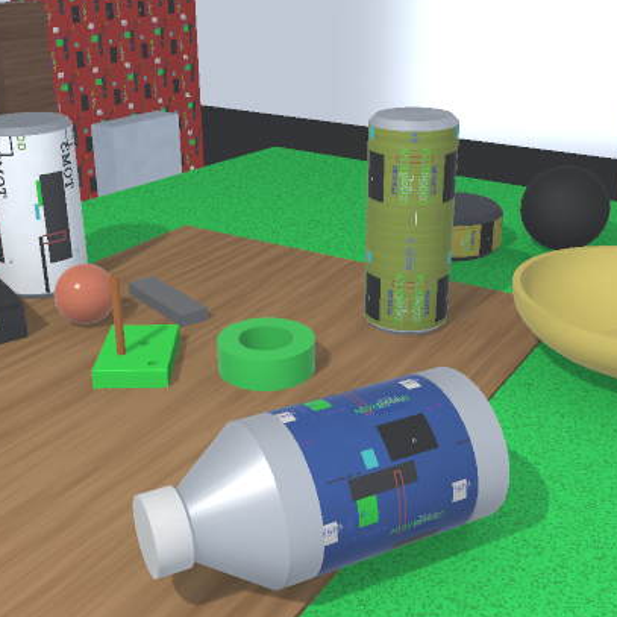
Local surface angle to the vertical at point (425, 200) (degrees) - 0°
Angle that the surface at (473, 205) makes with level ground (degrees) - 0°
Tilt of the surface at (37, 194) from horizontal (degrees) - 90°
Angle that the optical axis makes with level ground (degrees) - 24°
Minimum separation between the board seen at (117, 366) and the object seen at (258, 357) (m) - 0.027 m
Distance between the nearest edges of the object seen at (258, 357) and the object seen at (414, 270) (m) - 0.054 m
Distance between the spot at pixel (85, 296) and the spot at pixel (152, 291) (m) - 0.061 m
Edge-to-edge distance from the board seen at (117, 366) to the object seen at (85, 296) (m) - 0.019 m
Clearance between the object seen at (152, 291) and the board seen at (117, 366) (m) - 0.019 m
